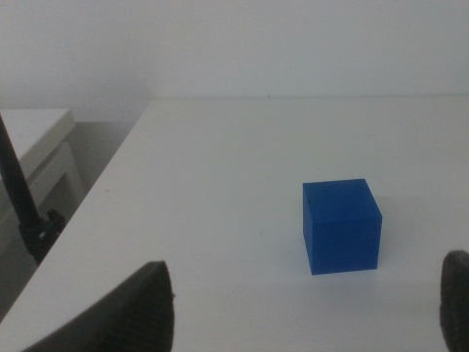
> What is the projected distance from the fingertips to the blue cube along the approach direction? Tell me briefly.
17.6 cm.
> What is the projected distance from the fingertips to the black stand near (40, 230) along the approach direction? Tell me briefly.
31.5 cm.
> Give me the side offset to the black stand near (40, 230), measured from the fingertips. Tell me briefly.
Looks like 27.0 cm left.
